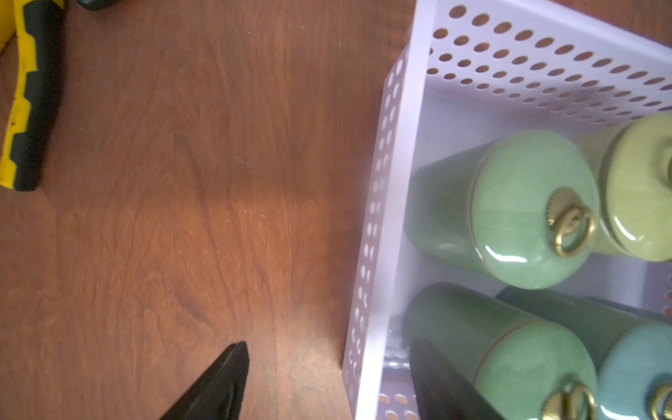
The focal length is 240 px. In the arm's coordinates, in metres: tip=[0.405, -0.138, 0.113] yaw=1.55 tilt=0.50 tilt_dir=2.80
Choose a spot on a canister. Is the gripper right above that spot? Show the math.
Canister: pixel (502, 206)
Going straight down, the gripper lands at: (311, 279)
Offset right in the picture ≈ 0.088 m
Offset up in the picture ≈ 0.054 m
Picture right, in the arm's axes = (cos(yaw), sin(yaw)) = (cos(1.55), sin(1.55)) = (0.021, 1.000)
Picture up, in the arm's axes = (-sin(yaw), cos(yaw)) = (-1.000, 0.021)
Move = offset right × picture right + offset up × picture up = 0.088 × (0.021, 1.000) + 0.054 × (-1.000, 0.021) = (-0.052, 0.089) m
New position = tip + move = (0.405, -0.138) + (-0.052, 0.089) = (0.353, -0.049) m
Distance to move = √((-0.052)² + 0.089²) = 0.103 m
Lined up (within 0.02 m)? 0.103 ≥ 0.02, so no
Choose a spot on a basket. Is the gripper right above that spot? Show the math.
Basket: pixel (502, 67)
Going straight down, the gripper lands at: (311, 279)
Offset right in the picture ≈ 0.129 m
Offset up in the picture ≈ 0.146 m
Picture right, in the arm's axes = (cos(yaw), sin(yaw)) = (cos(1.55), sin(1.55)) = (0.021, 1.000)
Picture up, in the arm's axes = (-sin(yaw), cos(yaw)) = (-1.000, 0.021)
Move = offset right × picture right + offset up × picture up = 0.129 × (0.021, 1.000) + 0.146 × (-1.000, 0.021) = (-0.143, 0.132) m
New position = tip + move = (0.405, -0.138) + (-0.143, 0.132) = (0.262, -0.006) m
Distance to move = √((-0.143)² + 0.132²) = 0.195 m
Lined up (within 0.02 m)? 0.195 ≥ 0.02, so no
